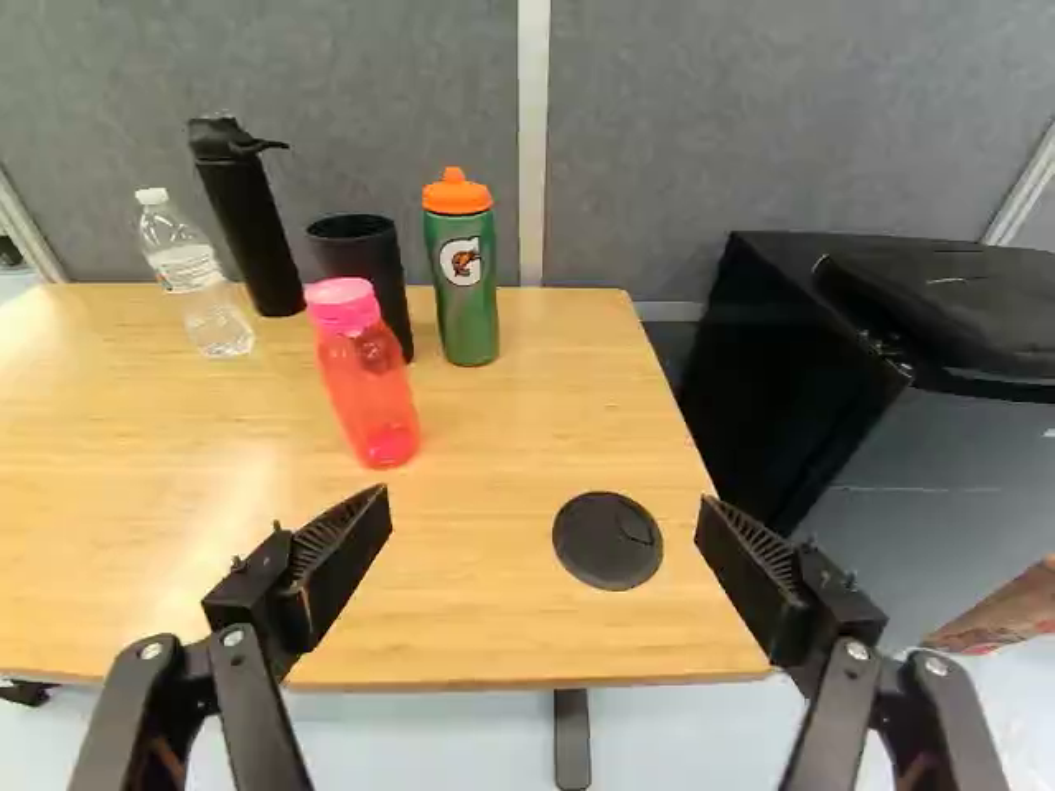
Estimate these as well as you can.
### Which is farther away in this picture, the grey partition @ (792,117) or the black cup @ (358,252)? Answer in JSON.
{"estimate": "grey partition"}

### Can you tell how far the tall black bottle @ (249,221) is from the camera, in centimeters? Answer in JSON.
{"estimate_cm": 52.9}

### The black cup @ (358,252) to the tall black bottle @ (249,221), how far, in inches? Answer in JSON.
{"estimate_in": 10.0}

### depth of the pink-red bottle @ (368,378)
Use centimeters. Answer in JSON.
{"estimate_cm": 32.9}

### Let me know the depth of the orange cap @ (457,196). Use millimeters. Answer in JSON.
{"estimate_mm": 405}

